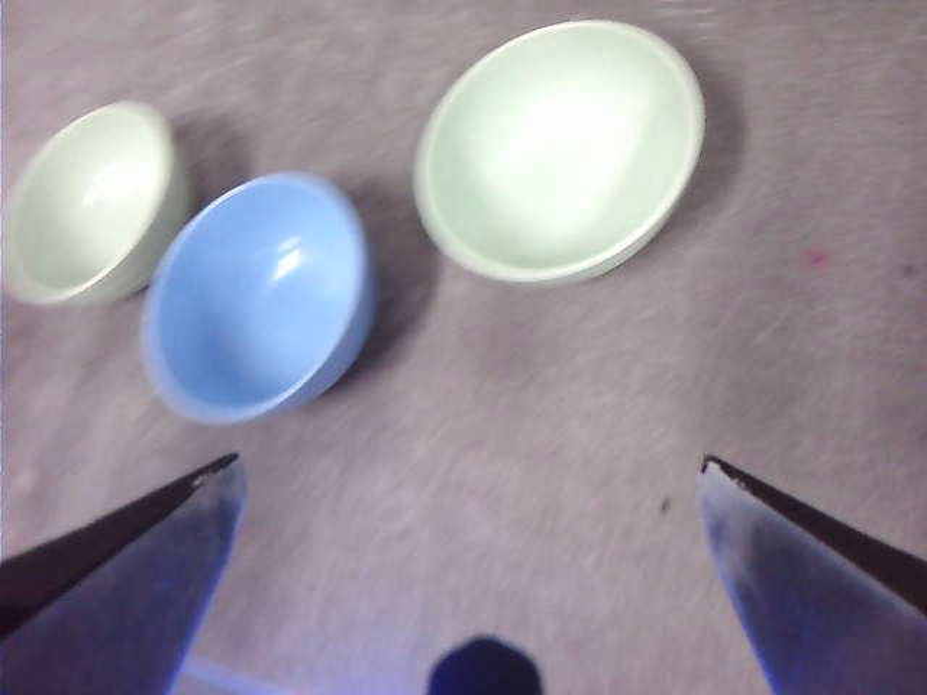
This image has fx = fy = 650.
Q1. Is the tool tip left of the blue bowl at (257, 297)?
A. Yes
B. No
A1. B

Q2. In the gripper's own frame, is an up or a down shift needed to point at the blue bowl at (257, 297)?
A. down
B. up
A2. A

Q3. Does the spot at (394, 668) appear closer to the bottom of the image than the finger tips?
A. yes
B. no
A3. A

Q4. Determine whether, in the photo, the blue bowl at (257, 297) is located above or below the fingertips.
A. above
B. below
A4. A

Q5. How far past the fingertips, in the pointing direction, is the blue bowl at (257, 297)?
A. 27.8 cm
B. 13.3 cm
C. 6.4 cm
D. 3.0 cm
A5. A

